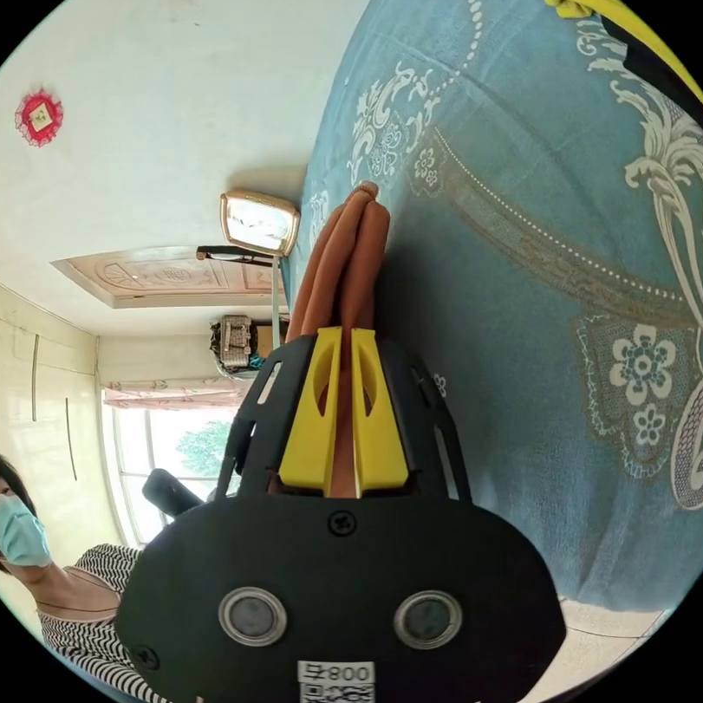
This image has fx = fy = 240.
[request] Less than 2 feet from the camera: is that where the spot at pixel [235, 226] is? Answer yes or no.
[reply] no
[request] Less than 20 feet from the camera: is that where the spot at pixel [194, 365] is? Answer yes or no.
[reply] yes
[request] Less than 4 feet from the camera: is that where the spot at pixel [196, 292] is? Answer yes or no.
[reply] no
[request] Less than 1 foot from the camera: is that where the spot at pixel [475, 201] is? Answer yes or no.
[reply] yes
[request] Less than 5.5 feet from the camera: is that where the spot at pixel [241, 302] is? Answer yes or no.
[reply] no
[request] Less than 6 feet from the camera: is that where the spot at pixel [211, 375] is? Answer yes or no.
[reply] no
[request] How far does the spot at pixel [152, 296] lie from the point of view of this shot?
[reply] In camera coordinates, the spot at pixel [152, 296] has a depth of 7.1 feet.
[request] How far apart, point to point, are the spot at pixel [475, 201] and the spot at pixel [196, 292]?
[reply] The distance from the spot at pixel [475, 201] to the spot at pixel [196, 292] is 9.2 feet.
